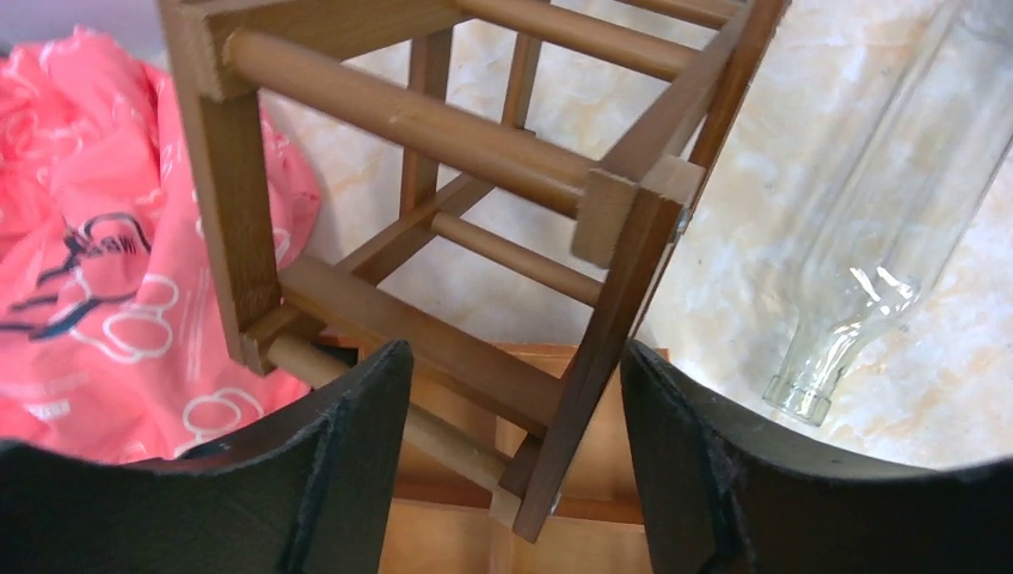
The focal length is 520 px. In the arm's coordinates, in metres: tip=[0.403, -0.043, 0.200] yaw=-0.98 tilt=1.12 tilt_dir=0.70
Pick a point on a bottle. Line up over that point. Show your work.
Bottle: pixel (919, 179)
Going straight down, the gripper lands at: (533, 362)
Error right in the image ≈ 0.202 m
Error up in the image ≈ 0.115 m
Image right, in the arm's axes = (cos(yaw), sin(yaw)) = (cos(-0.98), sin(-0.98)) = (0.557, -0.830)
Image up, in the arm's axes = (-sin(yaw), cos(yaw)) = (0.830, 0.557)
Move = error right × image right + error up × image up = 0.202 × (0.557, -0.830) + 0.115 × (0.830, 0.557) = (0.208, -0.104) m
Goal = tip + move = (0.403, -0.043) + (0.208, -0.104) = (0.611, -0.147) m
Distance to move = √(0.208² + (-0.104)²) = 0.233 m
Already lined up (within 0.02 m)? 0.233 ≥ 0.02, so no
